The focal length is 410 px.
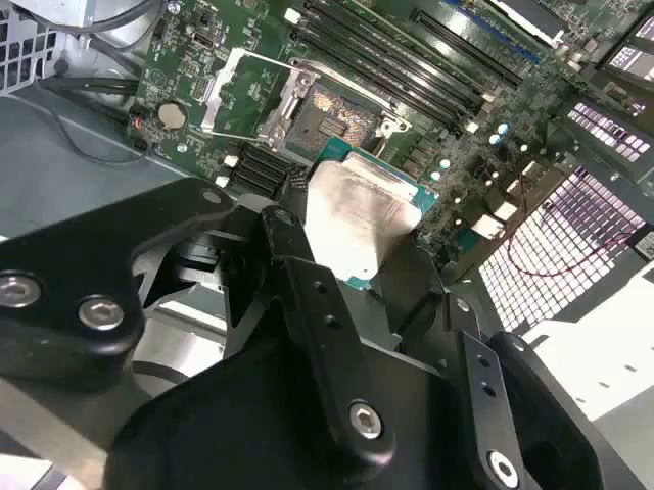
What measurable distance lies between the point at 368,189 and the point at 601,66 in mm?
236

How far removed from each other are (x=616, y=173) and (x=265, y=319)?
0.879 ft

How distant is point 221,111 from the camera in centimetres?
31.1

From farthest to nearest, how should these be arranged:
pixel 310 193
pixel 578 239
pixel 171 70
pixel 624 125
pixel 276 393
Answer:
pixel 171 70 > pixel 578 239 > pixel 624 125 > pixel 310 193 > pixel 276 393

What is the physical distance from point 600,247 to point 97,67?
378 millimetres

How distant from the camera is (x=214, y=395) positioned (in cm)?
6.3

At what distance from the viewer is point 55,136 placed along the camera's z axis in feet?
0.959

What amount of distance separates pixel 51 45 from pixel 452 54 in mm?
285

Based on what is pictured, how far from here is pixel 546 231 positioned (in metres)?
0.294

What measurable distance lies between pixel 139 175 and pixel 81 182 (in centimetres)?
4.5

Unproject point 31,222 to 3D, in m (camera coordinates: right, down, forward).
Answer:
(-0.162, -0.012, 0.221)

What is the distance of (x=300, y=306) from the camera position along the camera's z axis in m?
0.078

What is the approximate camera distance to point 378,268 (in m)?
0.154

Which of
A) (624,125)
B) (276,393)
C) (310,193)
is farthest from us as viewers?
(624,125)

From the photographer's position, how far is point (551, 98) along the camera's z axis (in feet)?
0.981

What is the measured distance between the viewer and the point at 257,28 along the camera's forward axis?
277 millimetres

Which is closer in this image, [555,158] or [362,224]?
[362,224]

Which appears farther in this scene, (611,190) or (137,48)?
(137,48)

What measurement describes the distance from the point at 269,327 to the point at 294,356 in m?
0.013

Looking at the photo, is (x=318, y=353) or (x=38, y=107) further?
(x=38, y=107)

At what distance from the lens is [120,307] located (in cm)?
6.2

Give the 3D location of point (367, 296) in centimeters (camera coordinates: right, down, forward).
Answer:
(3.6, 4.5, 34.6)

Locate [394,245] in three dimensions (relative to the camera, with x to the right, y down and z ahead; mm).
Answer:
(26, 1, 152)
